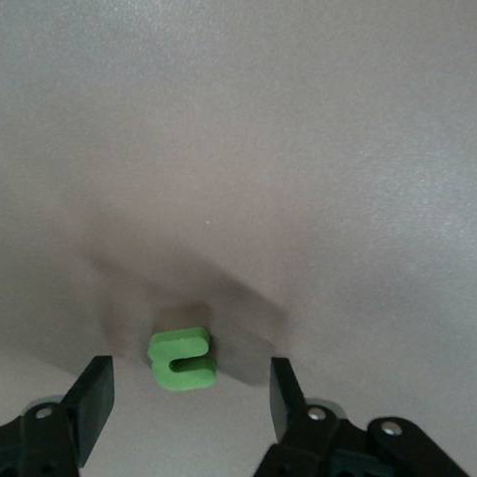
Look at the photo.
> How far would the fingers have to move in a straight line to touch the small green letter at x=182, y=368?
14 mm.
